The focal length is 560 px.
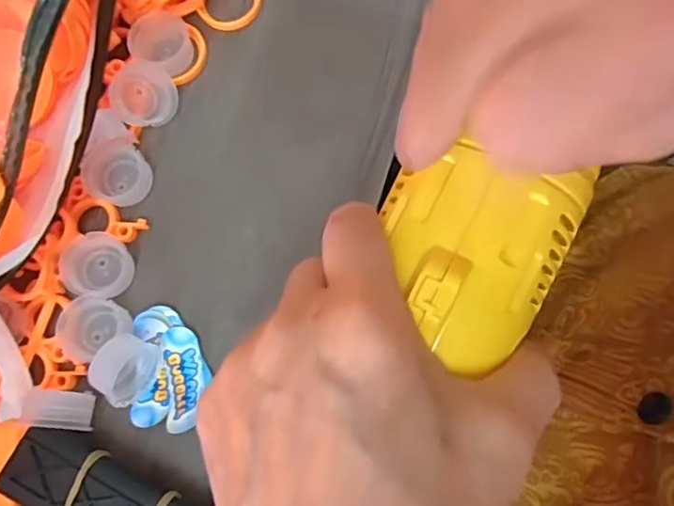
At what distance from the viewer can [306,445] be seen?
126mm

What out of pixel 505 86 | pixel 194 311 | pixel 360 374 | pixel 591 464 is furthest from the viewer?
pixel 194 311

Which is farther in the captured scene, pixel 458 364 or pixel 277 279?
pixel 277 279

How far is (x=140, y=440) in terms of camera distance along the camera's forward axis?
25.7cm

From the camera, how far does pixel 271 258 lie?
0.905 feet

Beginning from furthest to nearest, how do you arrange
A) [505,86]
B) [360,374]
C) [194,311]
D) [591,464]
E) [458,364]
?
[194,311] → [591,464] → [458,364] → [360,374] → [505,86]

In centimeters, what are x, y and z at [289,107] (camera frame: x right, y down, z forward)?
(-2.4, -7.3, 28.4)

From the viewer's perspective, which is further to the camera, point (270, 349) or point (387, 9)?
point (387, 9)

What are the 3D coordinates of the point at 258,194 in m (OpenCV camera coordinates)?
(-0.039, -0.029, 0.281)

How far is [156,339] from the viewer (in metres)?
0.263

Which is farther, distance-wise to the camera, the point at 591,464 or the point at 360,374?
the point at 591,464

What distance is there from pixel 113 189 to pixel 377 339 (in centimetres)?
19.9

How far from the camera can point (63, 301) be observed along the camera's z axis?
10.58 inches

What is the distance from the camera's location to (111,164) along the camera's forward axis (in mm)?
279

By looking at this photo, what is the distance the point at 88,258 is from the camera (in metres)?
0.271

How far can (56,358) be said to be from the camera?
0.262 m

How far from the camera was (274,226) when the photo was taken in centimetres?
27.8

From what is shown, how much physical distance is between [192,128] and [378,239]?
16.8 cm

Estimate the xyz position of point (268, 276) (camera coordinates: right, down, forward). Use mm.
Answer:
(-33, 11, 274)

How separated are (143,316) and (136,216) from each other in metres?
0.051

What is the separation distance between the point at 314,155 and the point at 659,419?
18.6cm

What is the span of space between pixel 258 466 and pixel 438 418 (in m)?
0.043

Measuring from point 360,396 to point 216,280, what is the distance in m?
0.163
